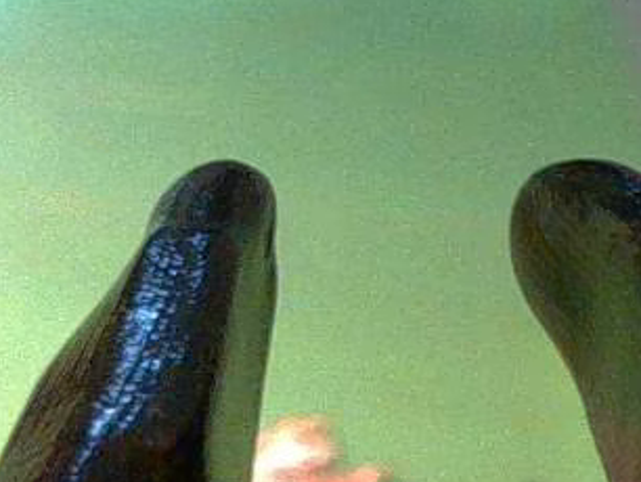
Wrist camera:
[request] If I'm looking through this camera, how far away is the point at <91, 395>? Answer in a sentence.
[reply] Looking through the camera, the point at <91, 395> is about 64mm away.
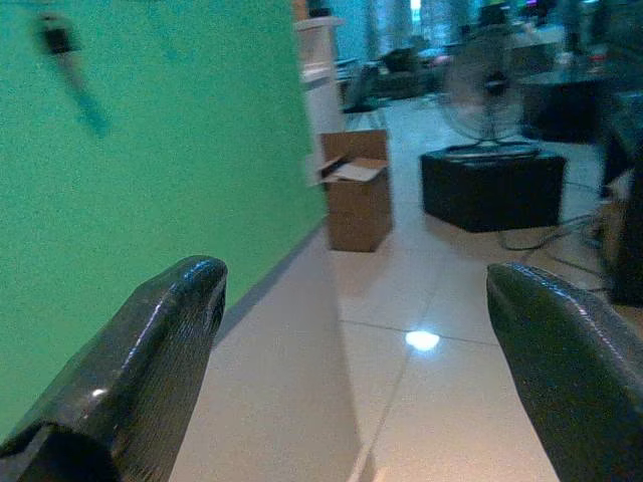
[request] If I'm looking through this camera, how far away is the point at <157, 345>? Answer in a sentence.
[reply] Looking through the camera, the point at <157, 345> is about 66mm away.
